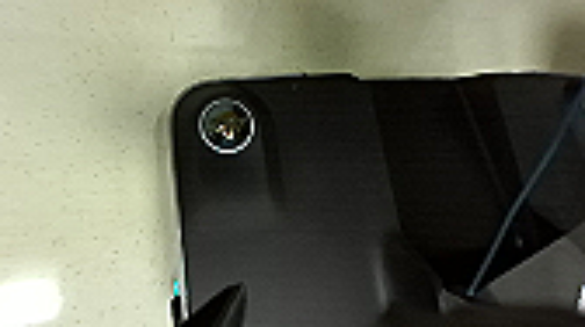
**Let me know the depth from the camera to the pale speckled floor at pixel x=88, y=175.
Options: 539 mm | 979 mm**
539 mm

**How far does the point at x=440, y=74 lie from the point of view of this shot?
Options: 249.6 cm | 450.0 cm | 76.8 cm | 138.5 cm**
76.8 cm

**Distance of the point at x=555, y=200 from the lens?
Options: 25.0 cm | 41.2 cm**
41.2 cm

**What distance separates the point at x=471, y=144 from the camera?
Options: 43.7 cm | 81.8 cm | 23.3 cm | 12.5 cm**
43.7 cm

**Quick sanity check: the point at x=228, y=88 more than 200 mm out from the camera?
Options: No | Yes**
Yes

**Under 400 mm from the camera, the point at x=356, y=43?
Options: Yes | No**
No

